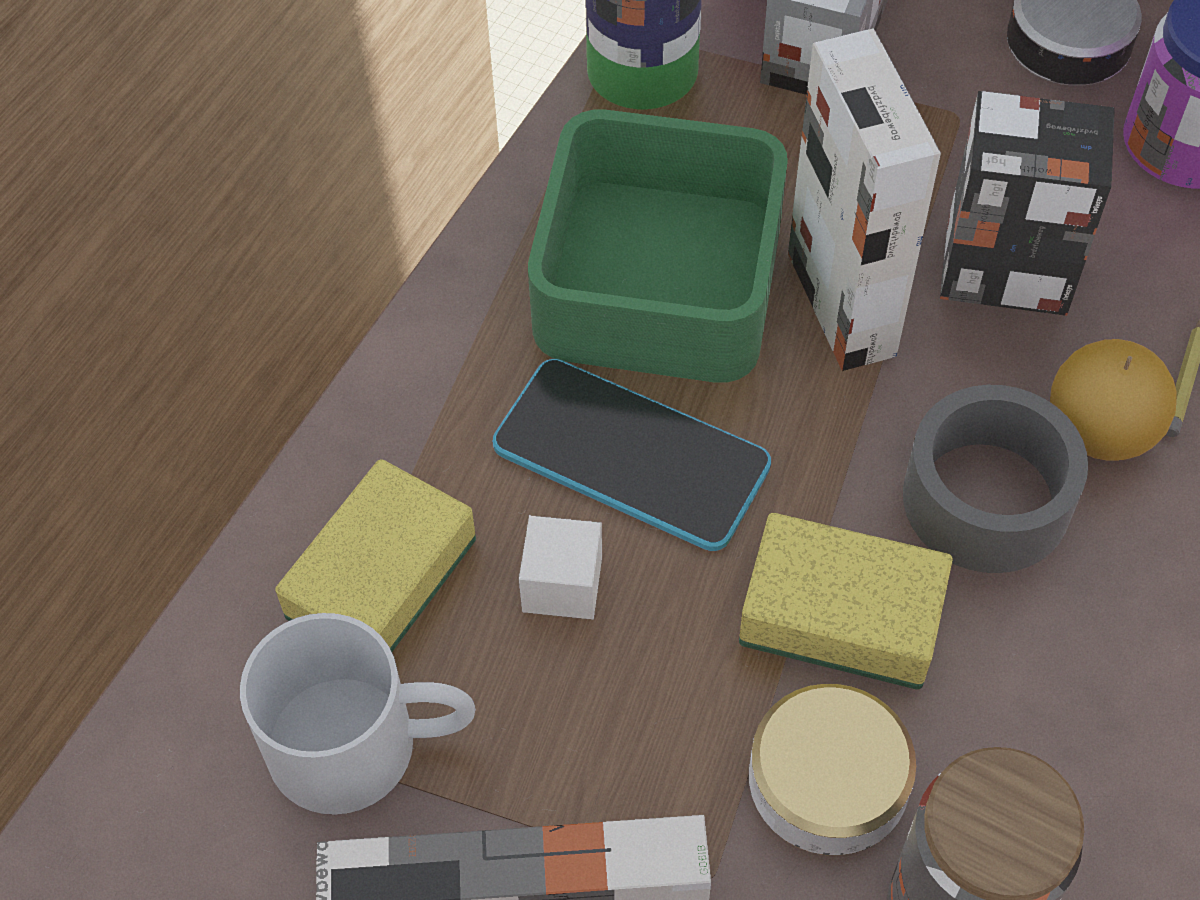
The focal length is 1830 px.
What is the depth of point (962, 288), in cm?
112.9
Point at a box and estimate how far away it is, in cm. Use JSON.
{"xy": [860, 197], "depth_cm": 99.2}
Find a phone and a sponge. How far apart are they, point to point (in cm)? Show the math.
Phone: pixel (633, 454), depth ≈ 107.3 cm
Sponge: pixel (381, 554), depth ≈ 100.9 cm
Gap across the image ≈ 15.1 cm
Depth gap = 107.3 - 100.9 = 6.4 cm
Distance = √(gap across the image² + depth gap²) = √(15.1² + 6.4²) = 16.4 cm
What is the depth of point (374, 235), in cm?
184.7
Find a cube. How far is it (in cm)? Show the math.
Pixel: (561, 567)
Opposite edges: (555, 615), (565, 519)
Size in pixels = √((565 - 555)² + (615 - 519)²) = 97 px
Real size ≈ 5.5 cm
Distance from the camera = focal length × real size / size in pixels = 1830 × 5.5 / 97 = 103.8 cm
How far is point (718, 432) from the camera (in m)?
1.08
